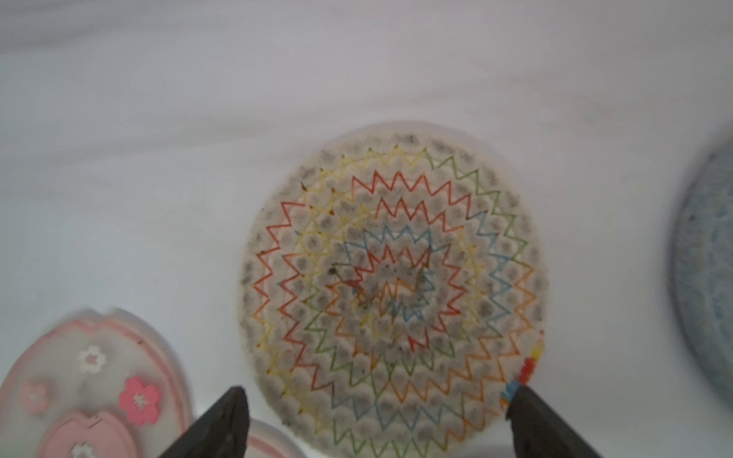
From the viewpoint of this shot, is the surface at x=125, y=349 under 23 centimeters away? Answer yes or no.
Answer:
yes
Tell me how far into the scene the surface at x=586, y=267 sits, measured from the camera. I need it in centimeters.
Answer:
10.8 centimeters
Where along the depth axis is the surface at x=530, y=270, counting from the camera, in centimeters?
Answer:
10.6 centimeters
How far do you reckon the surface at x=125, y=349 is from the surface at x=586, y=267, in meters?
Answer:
0.162 meters
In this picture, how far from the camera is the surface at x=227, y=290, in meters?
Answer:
0.113 meters
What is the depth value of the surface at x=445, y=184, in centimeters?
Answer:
10.7 centimeters
